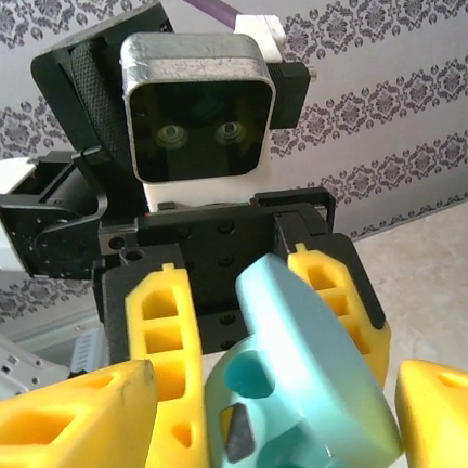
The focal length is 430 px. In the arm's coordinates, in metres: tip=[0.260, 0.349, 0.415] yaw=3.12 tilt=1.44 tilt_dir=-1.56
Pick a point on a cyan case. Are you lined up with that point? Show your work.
Cyan case: pixel (296, 390)
Going straight down, the gripper lands at: (277, 381)
Error right in the image ≈ 0.005 m
Error up in the image ≈ -0.007 m
Image right, in the arm's axes = (cos(yaw), sin(yaw)) = (cos(3.12), sin(3.12)) = (-1.000, 0.022)
Image up, in the arm's axes = (-sin(yaw), cos(yaw)) = (-0.022, -1.000)
Move = error right × image right + error up × image up = 0.005 × (-1.000, 0.022) + (-0.007) × (-0.022, -1.000) = (-0.005, 0.007) m
Target = tip + move = (0.260, 0.349) + (-0.005, 0.007) = (0.255, 0.356) m
Distance to move = √((-0.005)² + 0.007²) = 0.009 m
Lined up (within 0.02 m)? 0.009 < 0.02, so yes
